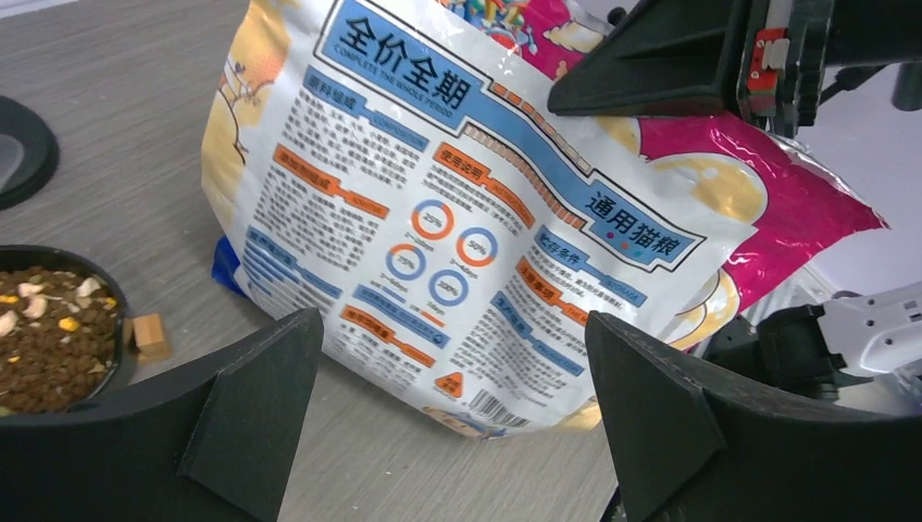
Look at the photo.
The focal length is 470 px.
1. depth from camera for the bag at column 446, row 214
It's about 25.4 cm away.
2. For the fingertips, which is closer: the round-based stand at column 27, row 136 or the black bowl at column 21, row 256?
The black bowl — that one's closer.
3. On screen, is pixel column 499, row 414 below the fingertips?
Yes.
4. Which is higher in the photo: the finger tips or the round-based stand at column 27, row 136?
The round-based stand at column 27, row 136 is higher in the photo.
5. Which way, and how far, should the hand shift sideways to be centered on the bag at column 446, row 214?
About 0.4 cm to the left, I think.
